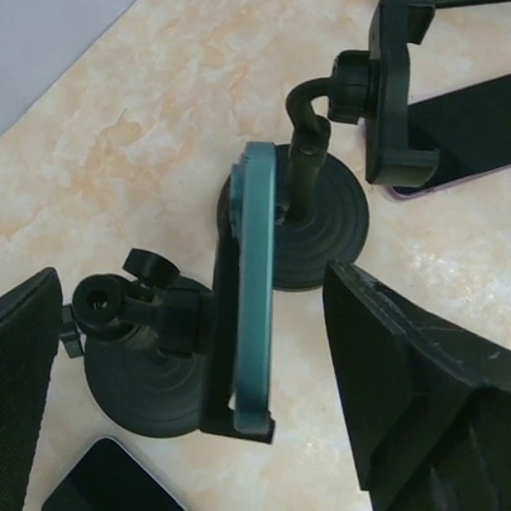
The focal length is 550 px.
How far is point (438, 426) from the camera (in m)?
0.084
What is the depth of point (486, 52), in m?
0.445
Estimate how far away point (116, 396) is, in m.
0.373
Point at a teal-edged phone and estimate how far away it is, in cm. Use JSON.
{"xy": [252, 283], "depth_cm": 12.5}
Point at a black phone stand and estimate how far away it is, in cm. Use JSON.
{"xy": [141, 372], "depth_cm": 37.4}
